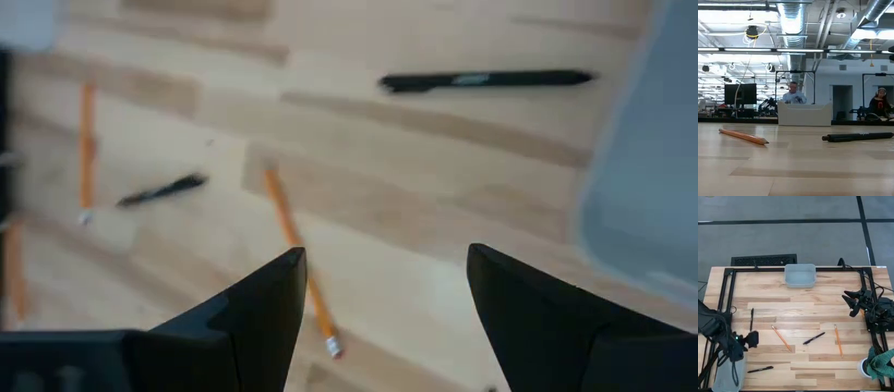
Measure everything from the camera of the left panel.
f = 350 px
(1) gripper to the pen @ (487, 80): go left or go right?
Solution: right
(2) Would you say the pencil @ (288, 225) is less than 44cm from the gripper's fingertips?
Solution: yes
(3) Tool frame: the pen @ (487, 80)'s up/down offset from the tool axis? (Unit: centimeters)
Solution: 5.0 up
